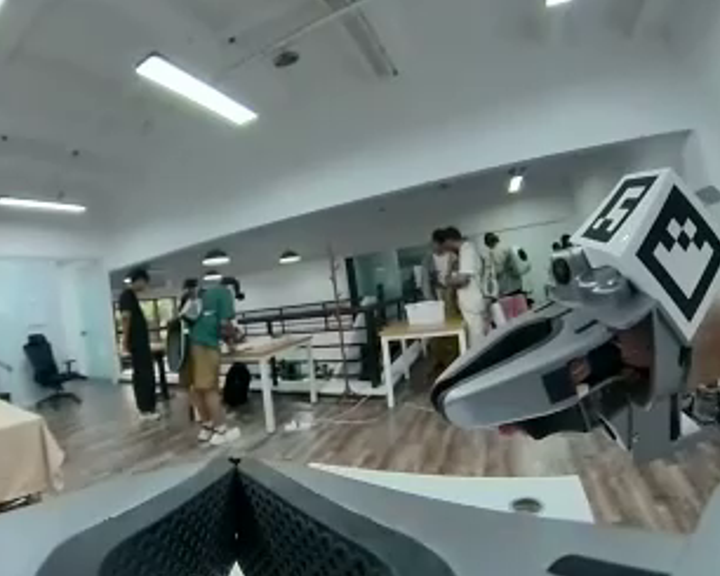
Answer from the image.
how far is it pixel (252,85) to pixel (445,191)
Use feet. Digits only. 16.8
distance camera pixel (264,370)
Use feet. Digits only. 9.7
How far into the scene is pixel (52,304), counting from the camera? Use feet. Digits only. 13.4
How far is pixel (212,184) from me, looking through this camera? Use feet. Digits only. 14.2
I need to know which is nearer the camera, pixel (445,191) or pixel (189,370). pixel (189,370)
Depth to pixel (252,85), please. Use feet. Digits only. 11.0
What depth does the camera see pixel (20,337) at? Use feet. Digits only. 11.5
